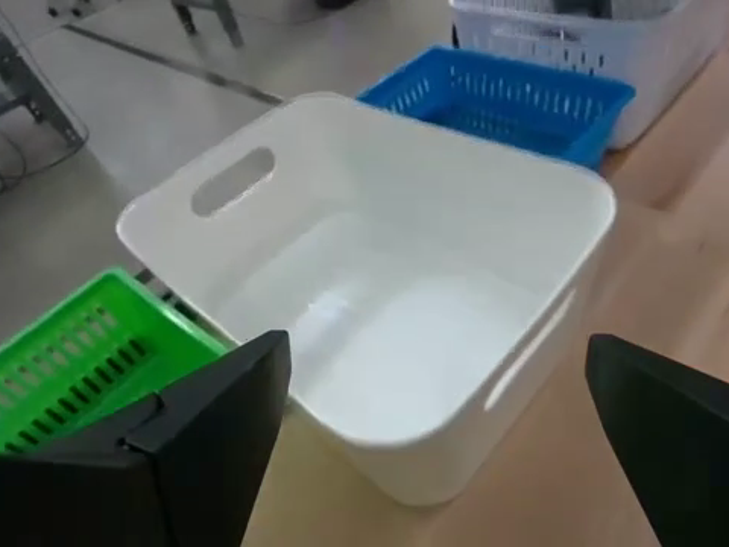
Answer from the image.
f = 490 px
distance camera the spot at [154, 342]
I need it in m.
0.268 m
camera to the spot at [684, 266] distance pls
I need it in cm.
24.3 cm
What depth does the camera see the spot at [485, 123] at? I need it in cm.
35.3 cm
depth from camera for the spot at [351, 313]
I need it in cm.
27.0 cm
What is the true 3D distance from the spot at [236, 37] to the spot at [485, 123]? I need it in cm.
321.6 cm
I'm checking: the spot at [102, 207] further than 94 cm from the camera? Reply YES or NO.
YES
